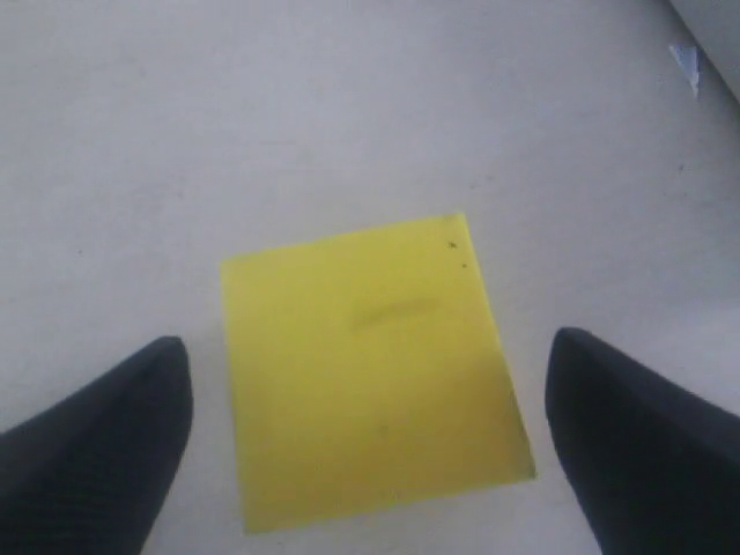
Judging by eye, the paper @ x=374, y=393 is 0.124 metres from the camera.
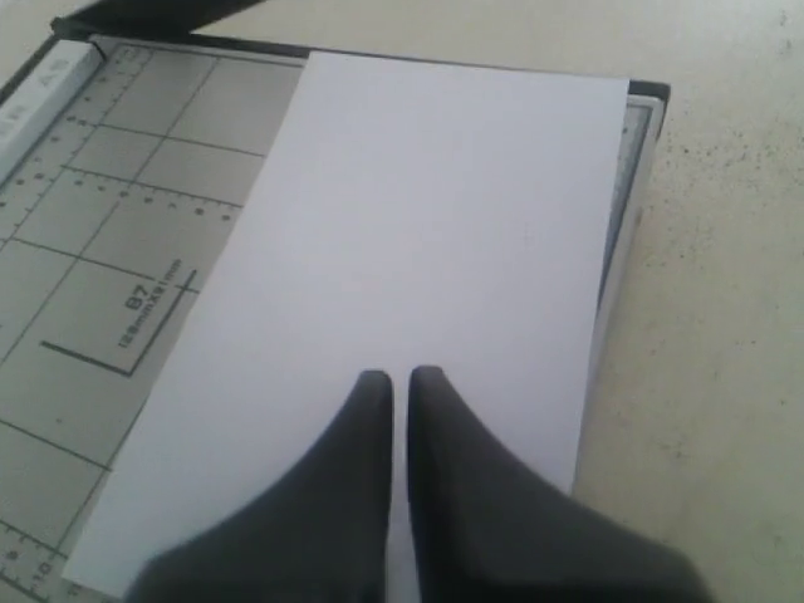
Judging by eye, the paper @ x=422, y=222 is 0.171 metres from the camera.
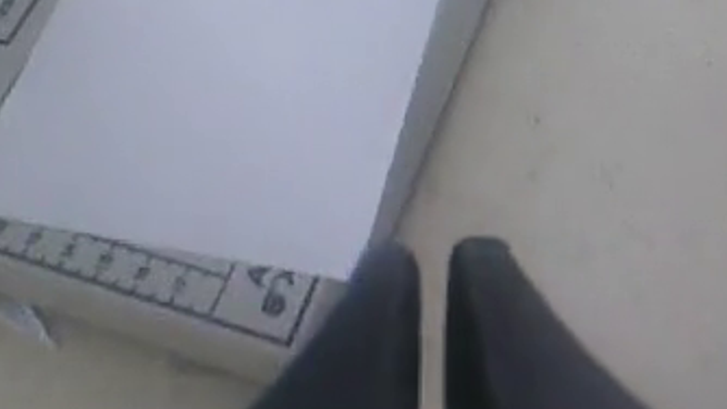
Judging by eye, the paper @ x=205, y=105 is 0.270 metres from the camera.
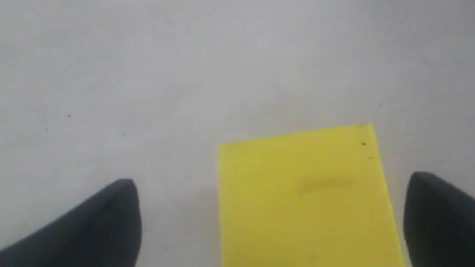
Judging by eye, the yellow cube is 0.146 metres from the camera.
